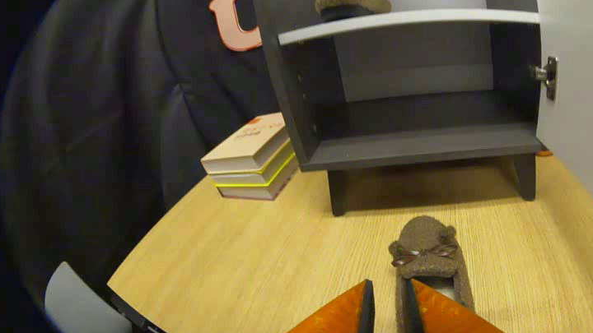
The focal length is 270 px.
### Estimate how far from the lens the surface at column 361, row 153 is. Roughly is fine.
about 14 in

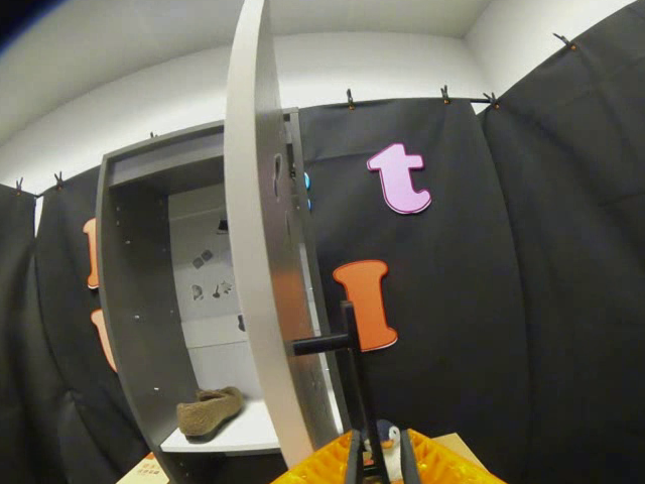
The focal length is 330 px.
### Estimate how far from the lens the surface at column 448, row 266 is. Roughly is fine.
about 43 in

